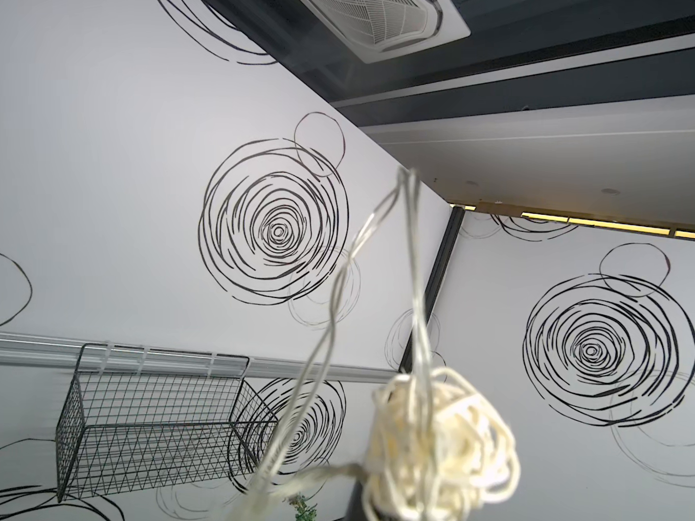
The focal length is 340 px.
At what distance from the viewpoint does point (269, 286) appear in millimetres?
724

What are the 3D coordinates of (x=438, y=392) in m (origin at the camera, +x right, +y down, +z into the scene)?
(0.018, 0.025, 0.066)

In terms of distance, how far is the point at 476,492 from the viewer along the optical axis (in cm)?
5.8

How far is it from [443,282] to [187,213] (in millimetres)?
726

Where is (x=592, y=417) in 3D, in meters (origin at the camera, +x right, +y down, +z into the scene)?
(0.522, 0.313, 0.673)

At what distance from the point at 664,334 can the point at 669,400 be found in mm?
118

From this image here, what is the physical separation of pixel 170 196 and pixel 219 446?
1.601ft

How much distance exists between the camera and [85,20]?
19.22 inches

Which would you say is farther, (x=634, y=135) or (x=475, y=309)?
(x=634, y=135)

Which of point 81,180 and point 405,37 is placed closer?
point 81,180

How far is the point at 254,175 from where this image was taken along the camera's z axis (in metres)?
0.659

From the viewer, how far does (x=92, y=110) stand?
51.1 cm

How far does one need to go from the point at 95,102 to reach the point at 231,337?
41.1cm

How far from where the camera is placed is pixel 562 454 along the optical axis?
69.4 cm

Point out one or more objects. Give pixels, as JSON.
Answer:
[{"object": "cream ball", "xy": [442, 454]}]

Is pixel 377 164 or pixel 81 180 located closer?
pixel 81 180

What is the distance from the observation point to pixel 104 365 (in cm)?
54.0

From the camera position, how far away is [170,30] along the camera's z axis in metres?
0.541
